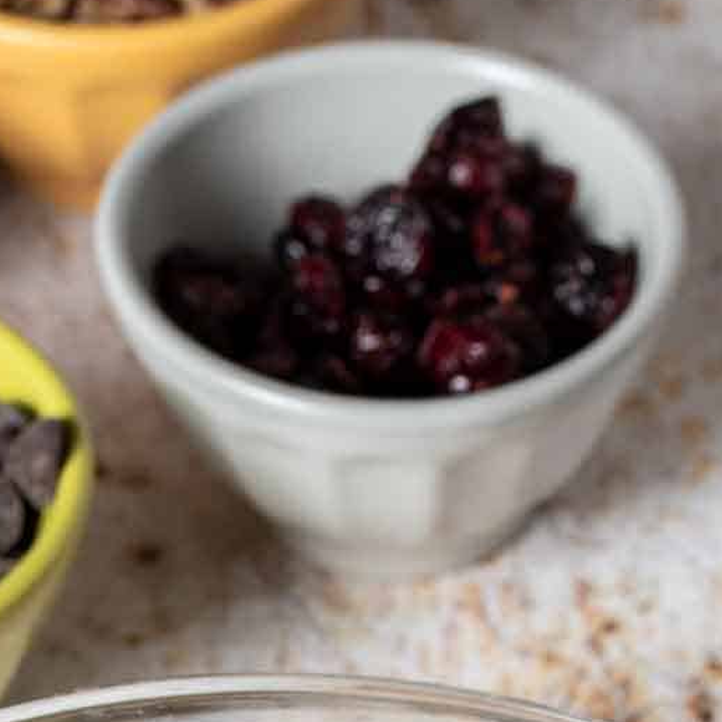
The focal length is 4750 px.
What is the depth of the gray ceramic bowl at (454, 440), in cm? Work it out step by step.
Edge pixels: (95, 264), (684, 264)
Real span ≈ 10.7 cm
Apparent span = 684 - 95 = 589 px
Depth = focal length * real span / apparent span = 4750 * 10.7 / 589 = 86.3 cm
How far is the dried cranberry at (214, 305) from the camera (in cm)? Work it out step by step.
Edge pixels: (227, 252), (227, 360)
Real span ≈ 2.0 cm
Apparent span = 360 - 252 = 108 px
Depth = focal length * real span / apparent span = 4750 * 2.0 / 108 = 88.0 cm
